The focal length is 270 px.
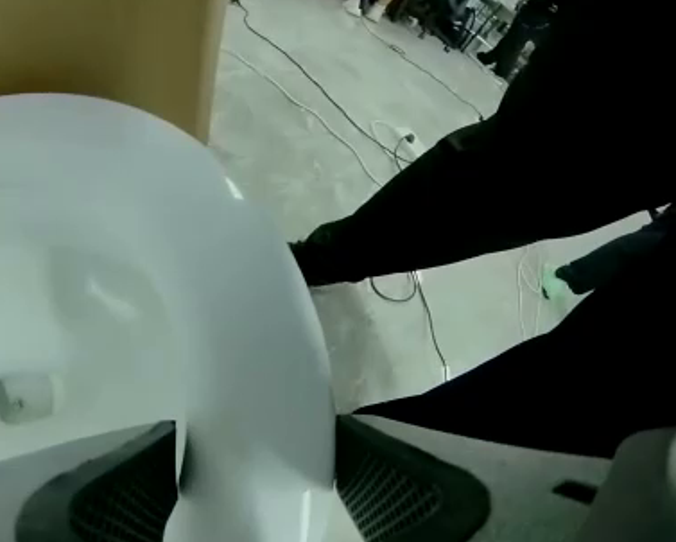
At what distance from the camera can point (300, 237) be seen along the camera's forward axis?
0.651m

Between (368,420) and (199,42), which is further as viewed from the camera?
(199,42)

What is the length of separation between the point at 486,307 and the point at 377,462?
967 millimetres

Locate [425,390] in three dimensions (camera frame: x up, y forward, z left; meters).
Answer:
(-0.301, 0.684, -0.238)

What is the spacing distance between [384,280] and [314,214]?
0.826ft

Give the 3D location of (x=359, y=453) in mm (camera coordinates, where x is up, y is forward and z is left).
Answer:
(-69, 95, -12)

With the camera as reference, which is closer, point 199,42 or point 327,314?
point 199,42

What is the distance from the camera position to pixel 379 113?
3.461 feet

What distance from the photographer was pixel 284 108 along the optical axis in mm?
819

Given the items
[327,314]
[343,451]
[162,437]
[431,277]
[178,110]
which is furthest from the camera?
[431,277]

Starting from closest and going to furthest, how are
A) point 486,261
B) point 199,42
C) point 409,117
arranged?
point 199,42
point 486,261
point 409,117

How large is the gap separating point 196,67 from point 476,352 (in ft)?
3.062

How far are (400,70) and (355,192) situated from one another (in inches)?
44.08

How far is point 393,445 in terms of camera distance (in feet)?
0.279

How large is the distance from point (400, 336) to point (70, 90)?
74.5 cm

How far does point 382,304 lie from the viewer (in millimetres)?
709

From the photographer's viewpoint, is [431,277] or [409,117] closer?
[431,277]

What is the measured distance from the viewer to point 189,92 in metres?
0.185

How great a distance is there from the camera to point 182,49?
0.147 meters

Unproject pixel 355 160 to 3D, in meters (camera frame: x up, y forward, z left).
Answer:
(0.349, 0.860, -0.067)

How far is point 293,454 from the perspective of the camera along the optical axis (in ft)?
0.318

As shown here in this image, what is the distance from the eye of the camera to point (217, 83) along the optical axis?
0.744 m

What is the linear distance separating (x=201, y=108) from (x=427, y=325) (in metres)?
0.723
